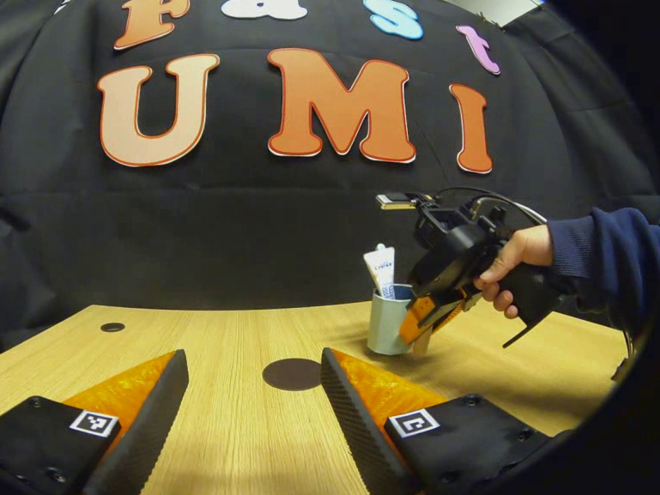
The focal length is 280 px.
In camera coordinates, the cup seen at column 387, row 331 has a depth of 17.0 in.
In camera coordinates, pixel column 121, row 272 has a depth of 21.2 in.
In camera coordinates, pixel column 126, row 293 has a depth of 21.9 in.
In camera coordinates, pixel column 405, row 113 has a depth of 25.6 in.
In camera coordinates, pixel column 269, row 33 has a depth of 20.0 in.
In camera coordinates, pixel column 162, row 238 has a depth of 21.8 in.
